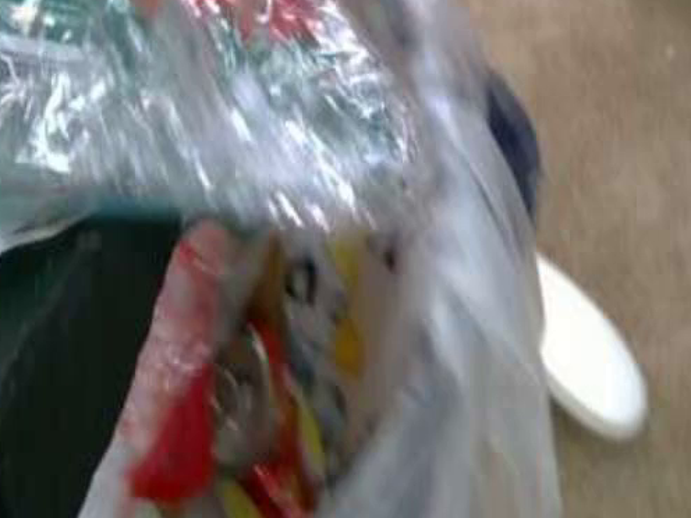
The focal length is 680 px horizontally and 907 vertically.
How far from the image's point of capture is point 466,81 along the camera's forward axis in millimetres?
167

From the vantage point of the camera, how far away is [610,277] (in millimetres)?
626

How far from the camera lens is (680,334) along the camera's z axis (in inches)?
23.87

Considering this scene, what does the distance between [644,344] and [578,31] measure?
0.34 meters

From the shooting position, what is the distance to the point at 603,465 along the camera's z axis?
1.754ft

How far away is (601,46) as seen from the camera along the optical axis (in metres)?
0.79

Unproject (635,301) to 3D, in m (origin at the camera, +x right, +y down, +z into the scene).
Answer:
(0.274, 0.030, 0.617)

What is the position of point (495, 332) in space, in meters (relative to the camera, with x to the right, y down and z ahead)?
(0.031, 0.011, 0.139)

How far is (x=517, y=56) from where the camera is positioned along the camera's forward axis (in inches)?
29.73

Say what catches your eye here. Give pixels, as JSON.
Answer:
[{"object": "crumpled bottle", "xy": [98, 42]}]

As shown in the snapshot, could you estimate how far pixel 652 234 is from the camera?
2.167ft

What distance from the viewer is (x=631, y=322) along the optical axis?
60.4 cm
